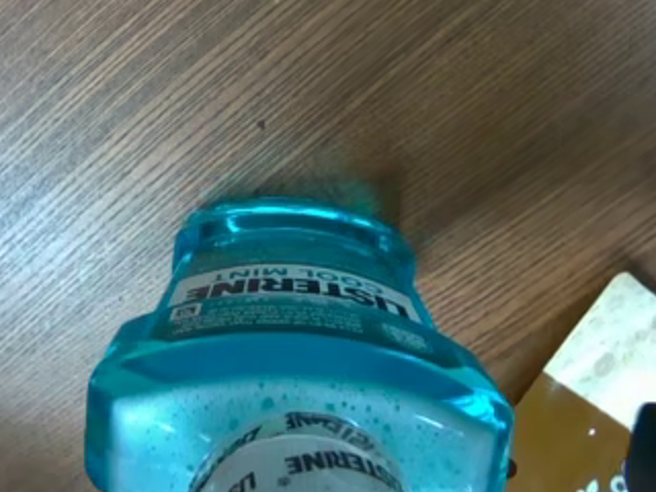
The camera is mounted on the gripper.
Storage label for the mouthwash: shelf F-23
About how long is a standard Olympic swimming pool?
An Olympic swimming pool is 50 metres long.
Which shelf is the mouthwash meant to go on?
Shelf F-23
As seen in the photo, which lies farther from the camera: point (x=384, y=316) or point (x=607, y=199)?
Point (x=607, y=199).
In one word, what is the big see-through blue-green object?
Bottle
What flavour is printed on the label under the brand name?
Cool Mint
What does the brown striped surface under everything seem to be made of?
It looks like it is made of wood or a wood-look material.
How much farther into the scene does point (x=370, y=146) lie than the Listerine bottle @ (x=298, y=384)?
12.3 cm.
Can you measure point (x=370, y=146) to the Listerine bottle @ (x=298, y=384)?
13.7 cm.
